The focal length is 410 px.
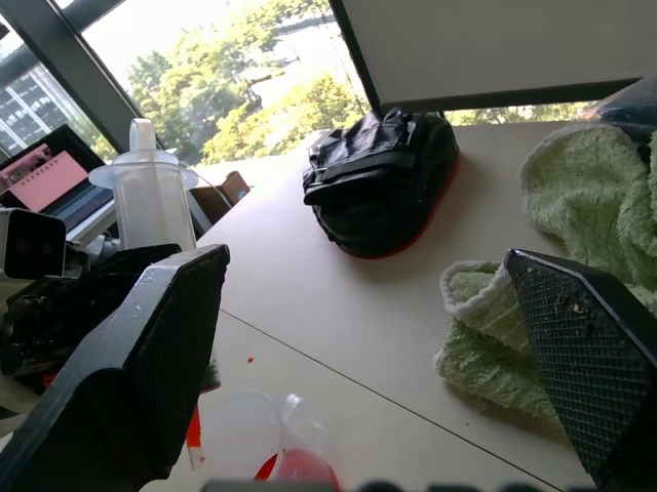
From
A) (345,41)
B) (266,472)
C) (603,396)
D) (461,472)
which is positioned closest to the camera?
(603,396)

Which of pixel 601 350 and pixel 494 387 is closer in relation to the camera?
pixel 601 350

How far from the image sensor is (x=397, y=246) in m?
0.438

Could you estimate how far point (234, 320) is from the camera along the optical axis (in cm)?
51.2

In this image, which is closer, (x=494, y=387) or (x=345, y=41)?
(x=494, y=387)

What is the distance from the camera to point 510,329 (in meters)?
0.265

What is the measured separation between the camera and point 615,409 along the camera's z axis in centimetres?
6.4

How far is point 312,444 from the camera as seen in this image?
32.2 centimetres

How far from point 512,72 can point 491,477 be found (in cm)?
54.3

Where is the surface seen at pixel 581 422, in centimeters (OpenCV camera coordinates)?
(4.7, 3.2, 7.3)

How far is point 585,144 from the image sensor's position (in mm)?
336

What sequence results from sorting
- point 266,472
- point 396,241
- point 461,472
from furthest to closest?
point 396,241, point 266,472, point 461,472

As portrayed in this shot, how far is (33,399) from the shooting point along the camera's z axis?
196mm

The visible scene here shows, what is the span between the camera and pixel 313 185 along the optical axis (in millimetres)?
479

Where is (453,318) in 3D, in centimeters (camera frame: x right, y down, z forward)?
(10.3, 5.4, 31.1)

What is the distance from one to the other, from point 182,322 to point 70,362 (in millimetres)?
18

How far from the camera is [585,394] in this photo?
71 mm

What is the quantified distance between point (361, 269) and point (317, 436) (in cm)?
18.7

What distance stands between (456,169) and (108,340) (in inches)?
19.79

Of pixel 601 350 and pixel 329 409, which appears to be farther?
pixel 329 409

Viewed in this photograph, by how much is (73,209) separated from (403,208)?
3.622ft

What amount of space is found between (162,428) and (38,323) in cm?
16.6

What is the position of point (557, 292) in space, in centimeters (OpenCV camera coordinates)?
(4.8, 0.9, 8.1)
